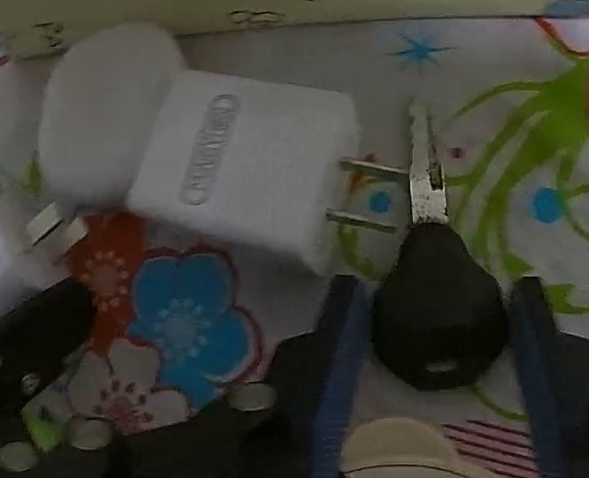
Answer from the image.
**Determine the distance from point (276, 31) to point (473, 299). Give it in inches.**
Around 3.8in, point to point.

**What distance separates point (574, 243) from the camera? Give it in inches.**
4.8in or so.

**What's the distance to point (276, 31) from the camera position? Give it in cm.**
I'd estimate 15.3cm.

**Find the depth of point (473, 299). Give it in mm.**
116mm, roughly.

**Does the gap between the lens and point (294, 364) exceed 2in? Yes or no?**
yes

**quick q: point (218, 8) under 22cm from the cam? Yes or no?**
yes

